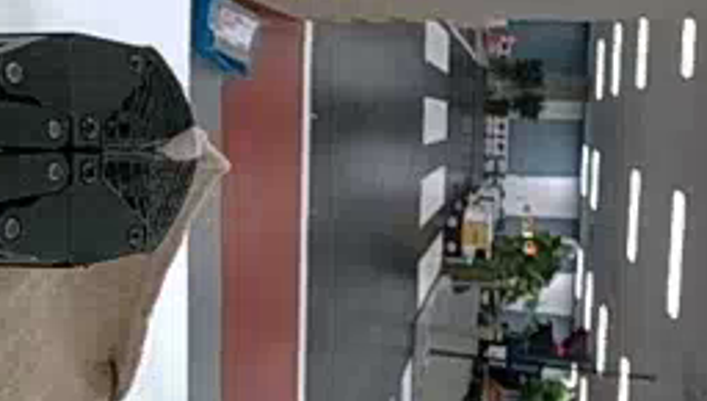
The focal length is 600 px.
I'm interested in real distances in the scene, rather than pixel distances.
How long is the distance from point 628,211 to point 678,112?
2.800 m

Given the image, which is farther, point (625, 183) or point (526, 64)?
point (526, 64)

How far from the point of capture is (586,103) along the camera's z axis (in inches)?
536.47

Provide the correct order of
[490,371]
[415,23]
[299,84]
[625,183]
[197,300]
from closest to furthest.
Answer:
[197,300], [299,84], [415,23], [625,183], [490,371]

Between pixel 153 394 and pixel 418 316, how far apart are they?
20.877ft

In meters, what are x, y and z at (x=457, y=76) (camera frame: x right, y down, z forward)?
(1.651, -1.972, 9.258)

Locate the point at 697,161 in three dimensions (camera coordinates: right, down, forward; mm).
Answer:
(3187, -354, 5294)

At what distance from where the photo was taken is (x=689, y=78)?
560.5cm

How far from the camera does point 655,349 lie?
6.690 meters

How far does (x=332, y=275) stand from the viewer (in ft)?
12.544

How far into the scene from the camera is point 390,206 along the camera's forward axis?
5.244 m

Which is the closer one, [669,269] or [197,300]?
[197,300]

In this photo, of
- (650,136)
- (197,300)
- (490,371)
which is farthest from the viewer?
(490,371)

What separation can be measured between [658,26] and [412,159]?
145.34 inches

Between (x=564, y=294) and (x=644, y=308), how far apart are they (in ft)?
20.953

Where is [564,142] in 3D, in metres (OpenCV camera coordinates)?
(5.145, -1.412, 14.133)

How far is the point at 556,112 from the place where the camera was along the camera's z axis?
1411.4 centimetres

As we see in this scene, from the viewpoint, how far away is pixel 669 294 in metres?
6.086

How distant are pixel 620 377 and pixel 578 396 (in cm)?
439.1

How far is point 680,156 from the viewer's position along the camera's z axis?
19.210 ft

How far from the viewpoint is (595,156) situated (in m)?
12.153

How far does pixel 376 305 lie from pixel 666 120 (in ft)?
13.325

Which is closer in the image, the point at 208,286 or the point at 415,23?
the point at 208,286
